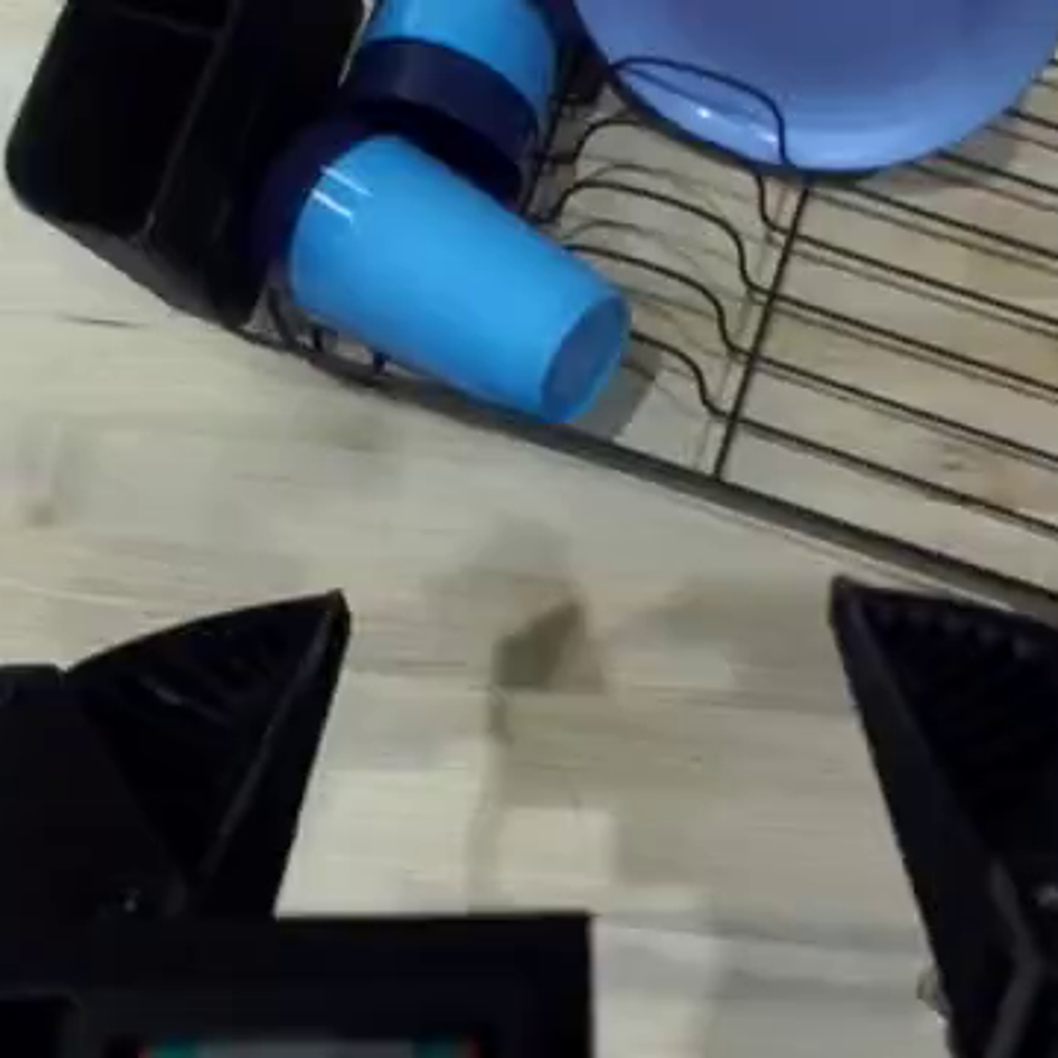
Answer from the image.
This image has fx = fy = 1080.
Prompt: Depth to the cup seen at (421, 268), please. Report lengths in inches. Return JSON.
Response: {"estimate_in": 14.0}

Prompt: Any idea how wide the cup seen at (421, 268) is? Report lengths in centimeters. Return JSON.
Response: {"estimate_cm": 6.3}

